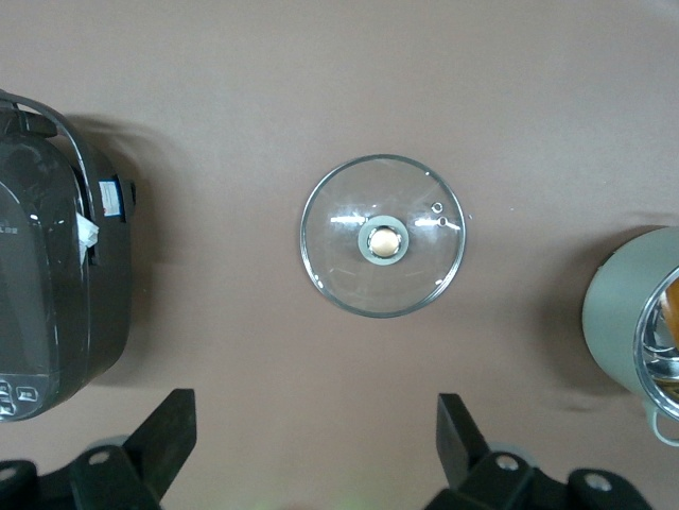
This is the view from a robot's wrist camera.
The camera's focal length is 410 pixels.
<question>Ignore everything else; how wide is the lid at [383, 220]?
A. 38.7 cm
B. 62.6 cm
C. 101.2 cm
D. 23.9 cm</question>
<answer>D. 23.9 cm</answer>
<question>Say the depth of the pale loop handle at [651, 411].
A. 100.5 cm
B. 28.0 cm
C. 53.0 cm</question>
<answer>C. 53.0 cm</answer>
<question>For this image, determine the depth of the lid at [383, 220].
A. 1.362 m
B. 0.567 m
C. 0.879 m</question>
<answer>B. 0.567 m</answer>
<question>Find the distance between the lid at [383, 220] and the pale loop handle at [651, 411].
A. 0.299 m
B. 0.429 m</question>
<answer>B. 0.429 m</answer>
